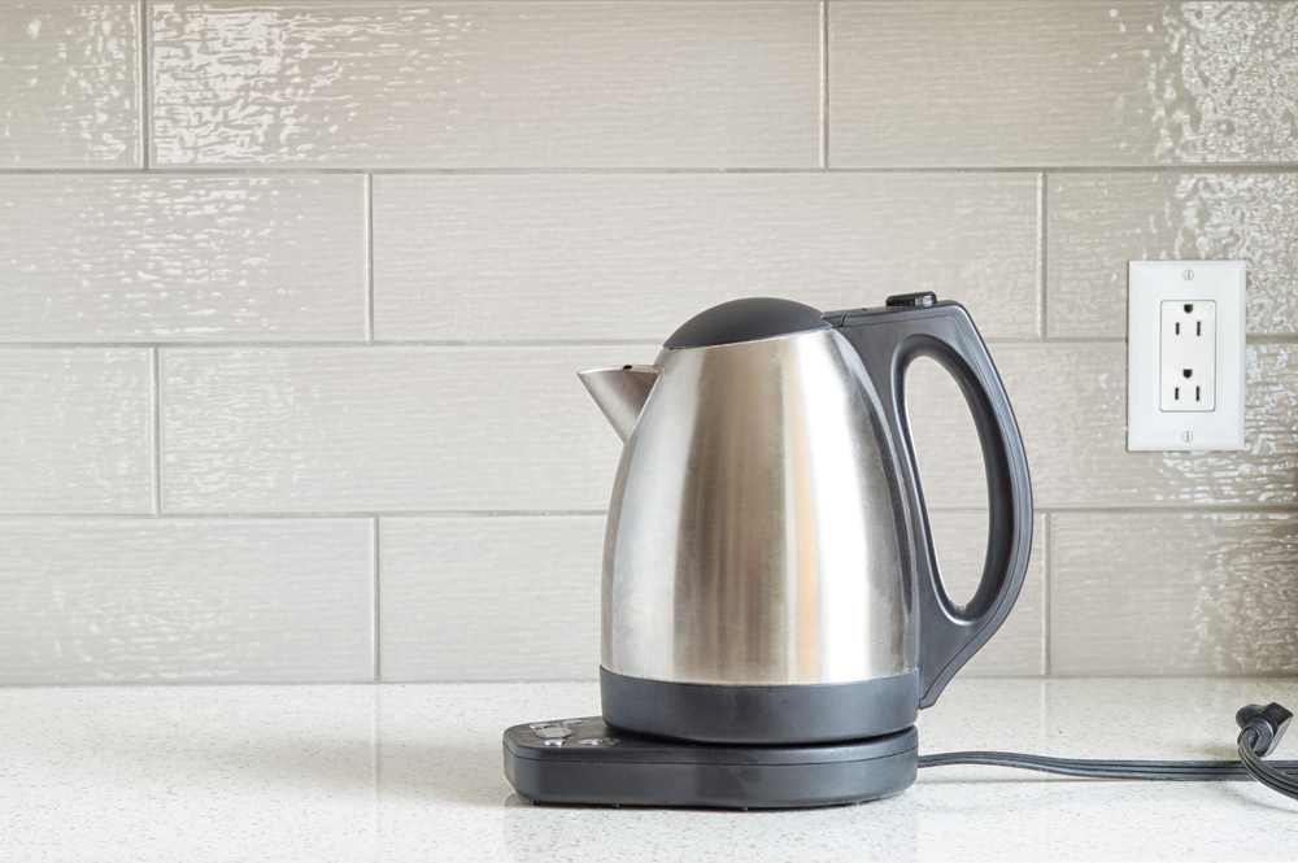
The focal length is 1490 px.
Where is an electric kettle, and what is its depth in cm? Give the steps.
Pixel: (779, 565)
Edge pixels: (670, 802), (900, 296)
Span in the image = √((900 - 670)² + (802 - 296)²) = 556 px
Real span ≈ 25.4 cm
Depth = focal length × real span / span in the image = 1490 × 25.4 / 556 = 68.1 cm
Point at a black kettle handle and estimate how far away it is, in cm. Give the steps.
Pixel: (1001, 465)
Edge pixels: (923, 293), (978, 648)
Span in the image = √((978 - 923)² + (648 - 293)²) = 359 px
Real span ≈ 16.8 cm
Depth = focal length × real span / span in the image = 1490 × 16.8 / 359 = 69.7 cm
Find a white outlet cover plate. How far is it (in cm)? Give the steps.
Pixel: (1148, 354)
Edge pixels: (1183, 449), (1185, 261)
Span in the image = √((1185 - 1183)² + (449 - 261)²) = 188 px
Real span ≈ 12.4 cm
Depth = focal length × real span / span in the image = 1490 × 12.4 / 188 = 98.3 cm
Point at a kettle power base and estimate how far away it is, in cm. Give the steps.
Pixel: (698, 767)
Edge pixels: (508, 763), (913, 775)
Span in the image = √((913 - 508)² + (775 - 763)²) = 405 px
Real span ≈ 18.3 cm
Depth = focal length × real span / span in the image = 1490 × 18.3 / 405 = 67.3 cm
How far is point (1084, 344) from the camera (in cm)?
98.4
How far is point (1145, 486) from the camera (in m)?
0.985
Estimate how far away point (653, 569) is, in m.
0.682
